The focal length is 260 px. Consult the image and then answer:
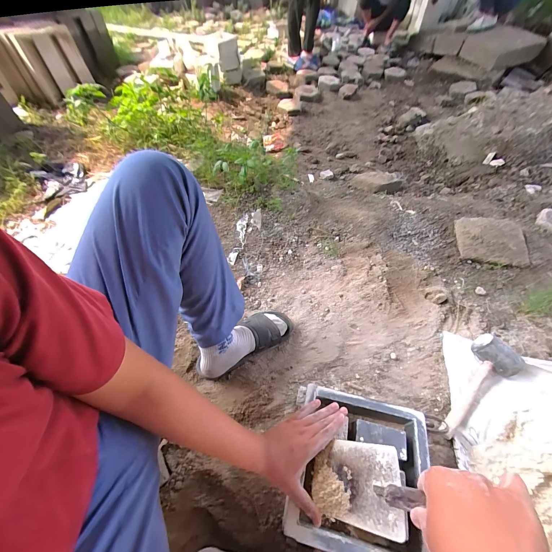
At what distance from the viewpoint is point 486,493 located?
23.7 cm

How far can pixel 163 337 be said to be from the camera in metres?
0.433

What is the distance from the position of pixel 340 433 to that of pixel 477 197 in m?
1.244

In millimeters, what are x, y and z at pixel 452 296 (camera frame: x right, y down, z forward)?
(553, 65, 803)

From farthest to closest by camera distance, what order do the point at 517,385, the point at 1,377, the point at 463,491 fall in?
the point at 517,385 > the point at 463,491 > the point at 1,377

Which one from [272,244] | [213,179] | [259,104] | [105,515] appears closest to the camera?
[105,515]

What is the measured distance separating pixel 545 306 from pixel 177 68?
2417 millimetres

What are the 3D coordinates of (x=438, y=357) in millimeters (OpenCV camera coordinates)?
(453, 227, 712)

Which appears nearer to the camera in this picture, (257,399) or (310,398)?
(310,398)

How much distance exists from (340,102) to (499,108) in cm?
126.3

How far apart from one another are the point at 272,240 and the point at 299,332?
383 mm

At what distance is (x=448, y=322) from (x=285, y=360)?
50.1 cm

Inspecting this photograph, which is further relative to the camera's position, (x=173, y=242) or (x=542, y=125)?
(x=542, y=125)

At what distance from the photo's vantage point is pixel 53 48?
5.584 feet

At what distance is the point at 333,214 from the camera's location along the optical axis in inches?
41.53

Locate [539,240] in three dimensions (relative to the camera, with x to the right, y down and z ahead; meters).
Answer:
(0.918, -0.123, 0.892)

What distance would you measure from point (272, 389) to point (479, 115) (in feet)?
6.483

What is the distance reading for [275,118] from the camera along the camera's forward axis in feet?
6.153

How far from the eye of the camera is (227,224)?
1002mm

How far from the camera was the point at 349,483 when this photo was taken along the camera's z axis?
1.398ft

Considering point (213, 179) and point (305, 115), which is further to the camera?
point (305, 115)

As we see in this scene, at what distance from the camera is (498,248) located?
859mm

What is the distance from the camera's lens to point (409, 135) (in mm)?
2040
